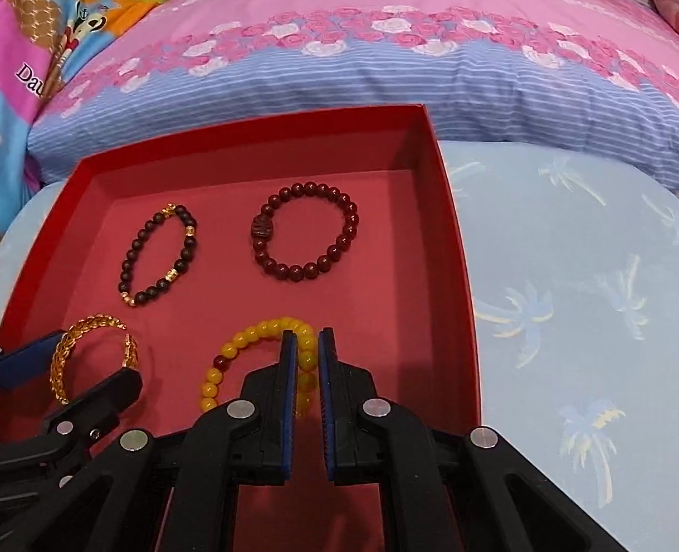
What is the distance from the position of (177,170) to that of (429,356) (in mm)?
192

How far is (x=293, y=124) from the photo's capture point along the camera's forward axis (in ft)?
0.584

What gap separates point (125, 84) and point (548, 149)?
0.397 metres

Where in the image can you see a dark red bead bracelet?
(307,230)

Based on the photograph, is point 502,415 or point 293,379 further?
point 502,415

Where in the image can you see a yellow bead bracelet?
(245,336)

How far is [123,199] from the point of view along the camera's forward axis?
0.227 m

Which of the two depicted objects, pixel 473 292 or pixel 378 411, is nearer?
pixel 378 411

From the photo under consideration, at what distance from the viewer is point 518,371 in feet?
0.453

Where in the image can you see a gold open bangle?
(65, 356)

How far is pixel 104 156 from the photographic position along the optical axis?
0.629ft

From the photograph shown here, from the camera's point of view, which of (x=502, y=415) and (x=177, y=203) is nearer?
(x=502, y=415)

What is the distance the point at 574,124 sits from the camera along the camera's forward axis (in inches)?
8.04

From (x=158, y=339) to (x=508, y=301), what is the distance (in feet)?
0.596

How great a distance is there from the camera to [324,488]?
12.4cm

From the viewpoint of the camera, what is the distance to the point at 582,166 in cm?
19.2

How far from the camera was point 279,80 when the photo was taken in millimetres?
229

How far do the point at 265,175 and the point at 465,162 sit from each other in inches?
5.10

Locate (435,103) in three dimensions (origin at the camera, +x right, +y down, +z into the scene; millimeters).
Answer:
(72, -123, 222)

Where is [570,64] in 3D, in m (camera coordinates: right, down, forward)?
(0.209, -0.178, 0.209)

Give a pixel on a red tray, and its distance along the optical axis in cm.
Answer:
[453, 240], 12.7 cm
